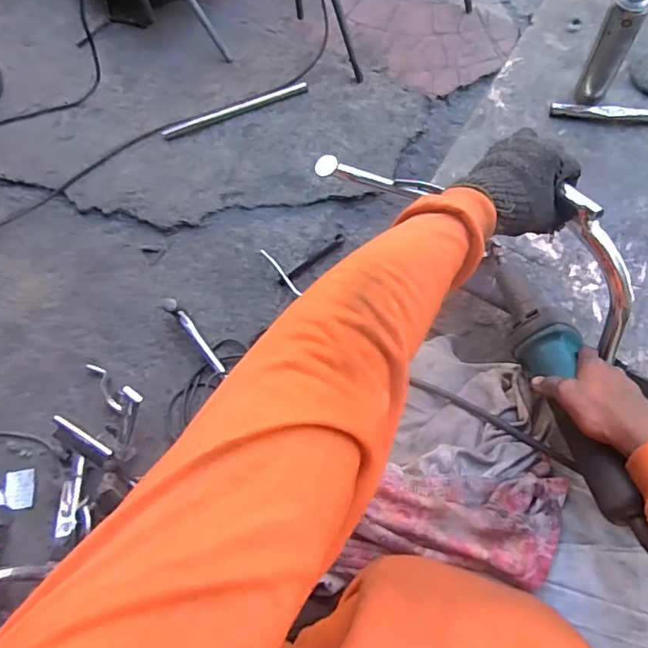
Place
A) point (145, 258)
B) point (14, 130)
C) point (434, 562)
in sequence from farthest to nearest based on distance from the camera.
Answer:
1. point (14, 130)
2. point (145, 258)
3. point (434, 562)

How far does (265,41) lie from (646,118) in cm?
106.3

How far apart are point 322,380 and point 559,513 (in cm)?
34.5

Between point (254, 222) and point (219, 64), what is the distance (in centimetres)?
49.4

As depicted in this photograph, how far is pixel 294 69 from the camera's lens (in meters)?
1.340

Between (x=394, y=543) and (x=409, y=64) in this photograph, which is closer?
(x=394, y=543)

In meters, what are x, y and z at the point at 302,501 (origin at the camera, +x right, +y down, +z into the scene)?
(-0.008, 0.082, 0.256)

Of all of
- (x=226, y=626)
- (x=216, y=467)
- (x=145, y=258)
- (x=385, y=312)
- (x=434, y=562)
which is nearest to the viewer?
(x=226, y=626)

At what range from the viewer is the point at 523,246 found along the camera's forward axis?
69.9cm

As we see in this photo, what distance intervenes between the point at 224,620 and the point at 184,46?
5.017 feet

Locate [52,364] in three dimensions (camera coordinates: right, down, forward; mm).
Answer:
(-609, 78, 1264)

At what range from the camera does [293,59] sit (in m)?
1.349

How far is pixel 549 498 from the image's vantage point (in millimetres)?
500

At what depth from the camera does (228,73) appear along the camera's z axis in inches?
53.22

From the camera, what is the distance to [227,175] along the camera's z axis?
4.122 ft

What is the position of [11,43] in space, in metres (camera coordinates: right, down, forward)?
(-0.917, -0.845, 1.523)

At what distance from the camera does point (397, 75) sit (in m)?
1.246

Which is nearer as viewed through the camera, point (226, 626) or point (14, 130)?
point (226, 626)

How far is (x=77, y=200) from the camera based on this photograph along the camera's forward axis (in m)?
1.329

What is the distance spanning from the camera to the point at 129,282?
1.235 metres

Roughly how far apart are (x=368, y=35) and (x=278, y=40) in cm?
26.0

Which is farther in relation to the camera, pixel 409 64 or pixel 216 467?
pixel 409 64

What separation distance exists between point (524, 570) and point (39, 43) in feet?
6.094
